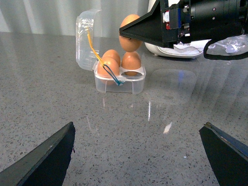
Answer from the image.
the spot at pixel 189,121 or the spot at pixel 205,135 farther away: The spot at pixel 189,121.
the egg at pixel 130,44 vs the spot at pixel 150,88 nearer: The egg at pixel 130,44.
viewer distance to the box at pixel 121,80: 27.9 centimeters.
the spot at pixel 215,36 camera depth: 19.2 centimeters.
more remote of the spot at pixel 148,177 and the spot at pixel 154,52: The spot at pixel 154,52.
